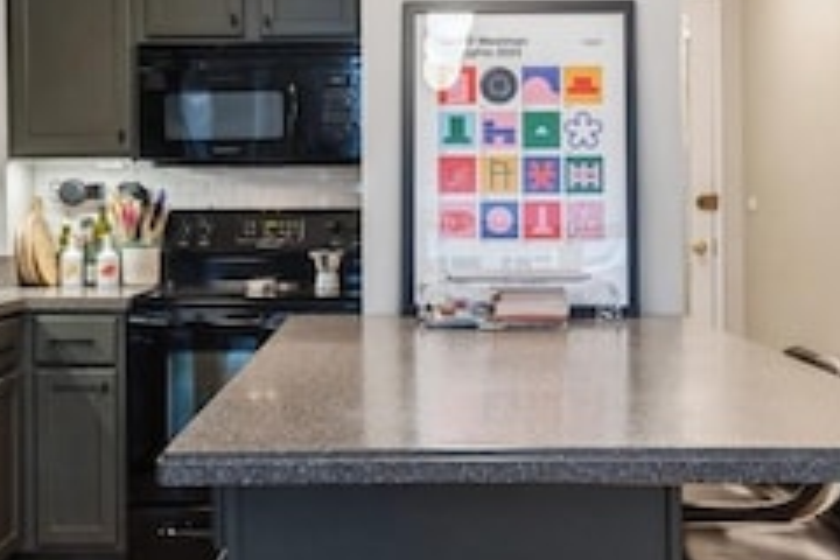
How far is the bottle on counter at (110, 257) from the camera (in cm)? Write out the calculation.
Endpoints: (109, 224), (109, 291)
Real size ~ 23.1 cm
Size in pixels = 291 - 224 = 67 px
Focal length ~ 1150 px
Distance = focal length * real size / size in pixels = 1150 * 23.1 / 67 = 396.5 cm
